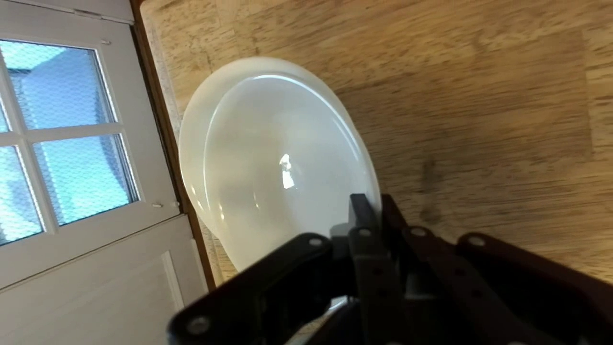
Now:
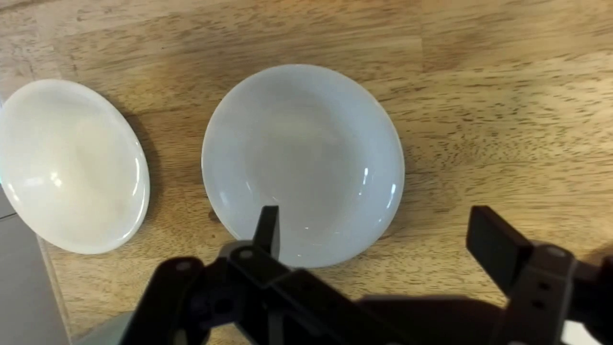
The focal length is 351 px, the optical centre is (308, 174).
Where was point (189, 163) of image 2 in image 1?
[396, 150]
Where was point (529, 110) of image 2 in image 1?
out of view
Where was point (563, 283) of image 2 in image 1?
on the gripper
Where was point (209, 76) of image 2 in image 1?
[430, 34]
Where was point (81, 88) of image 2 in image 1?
[282, 64]
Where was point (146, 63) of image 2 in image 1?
[345, 31]
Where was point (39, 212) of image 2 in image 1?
[223, 217]
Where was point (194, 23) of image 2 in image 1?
out of view
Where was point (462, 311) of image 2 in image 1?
on the gripper
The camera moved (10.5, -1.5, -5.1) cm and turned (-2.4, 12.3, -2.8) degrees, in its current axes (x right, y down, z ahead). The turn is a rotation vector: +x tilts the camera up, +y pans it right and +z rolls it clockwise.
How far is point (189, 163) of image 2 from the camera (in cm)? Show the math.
In image 1: (396, 150)
Lens distortion: small
With the camera's turn undone = (396, 150) rotated by (2.4, -12.3, 2.8) degrees = (320, 138)
Shift in x = 320 - 189 = 131 px
Pixels from centre = 320 - 308 = 12 px
Depth = (focal length * move right - pixels from centre * move ahead) / shift = (351 * 10.5 - 12 * (-5.1)) / 131 = (3685.5 - (-61.2)) / 131 = 3746.7 / 131 = 28.6 cm
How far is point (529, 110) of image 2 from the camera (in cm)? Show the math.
In image 1: out of view, so can't triangulate
Depth by eye ~ 22.4 cm
